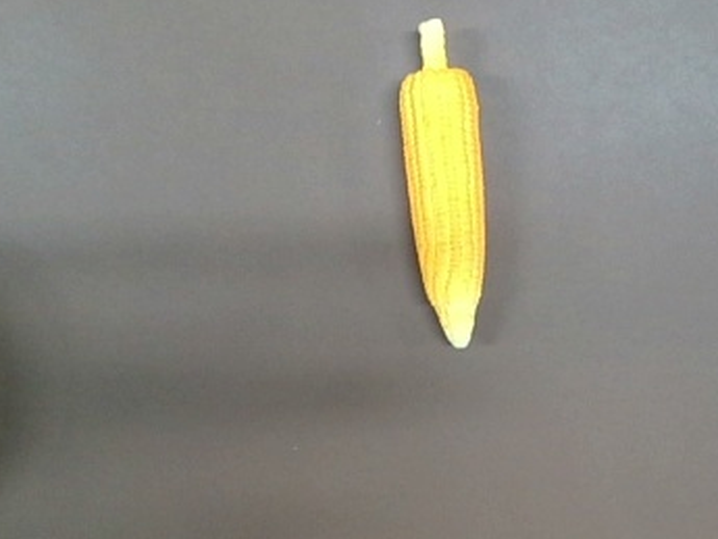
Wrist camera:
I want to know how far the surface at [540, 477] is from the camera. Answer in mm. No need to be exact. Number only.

568

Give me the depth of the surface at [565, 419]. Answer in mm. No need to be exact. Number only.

559

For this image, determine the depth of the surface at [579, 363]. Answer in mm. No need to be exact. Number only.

551

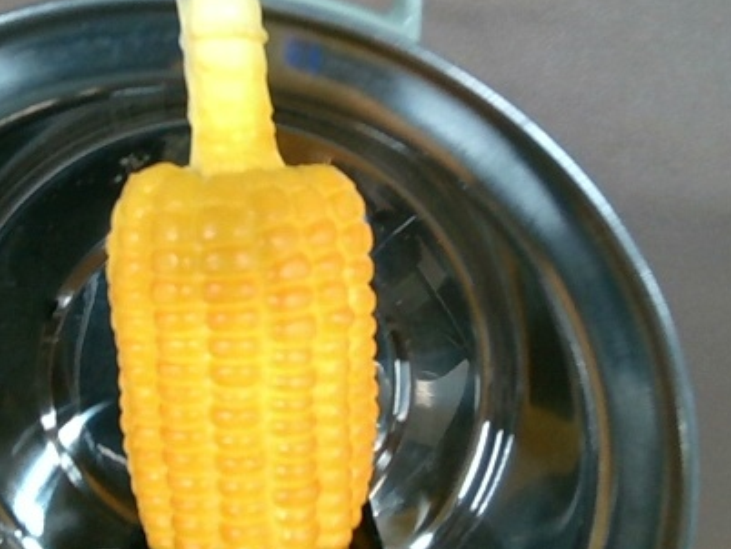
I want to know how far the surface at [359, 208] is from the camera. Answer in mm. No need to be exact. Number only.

121

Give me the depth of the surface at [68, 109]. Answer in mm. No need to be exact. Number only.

158

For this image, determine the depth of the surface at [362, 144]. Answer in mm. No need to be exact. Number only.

177

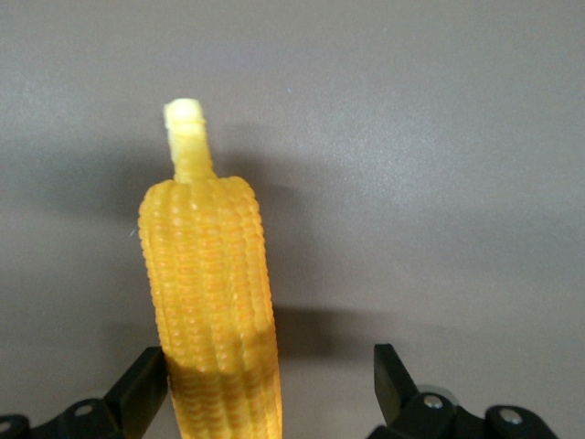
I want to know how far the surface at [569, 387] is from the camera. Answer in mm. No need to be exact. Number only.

184

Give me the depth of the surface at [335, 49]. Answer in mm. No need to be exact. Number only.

157

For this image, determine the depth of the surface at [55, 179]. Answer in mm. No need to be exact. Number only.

161

